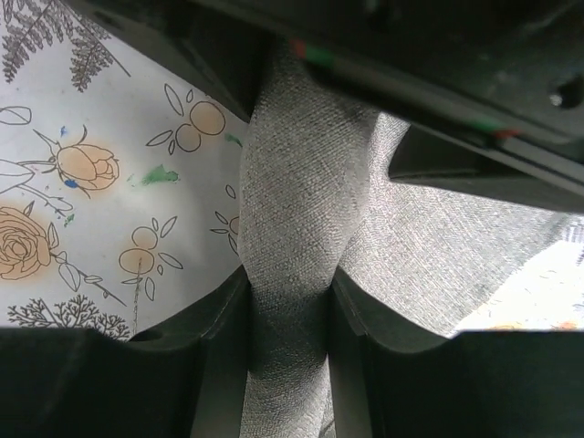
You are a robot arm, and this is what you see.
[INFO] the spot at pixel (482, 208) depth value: 18 centimeters
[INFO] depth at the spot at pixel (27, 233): 12 centimeters
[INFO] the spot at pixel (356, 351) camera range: 7 centimeters
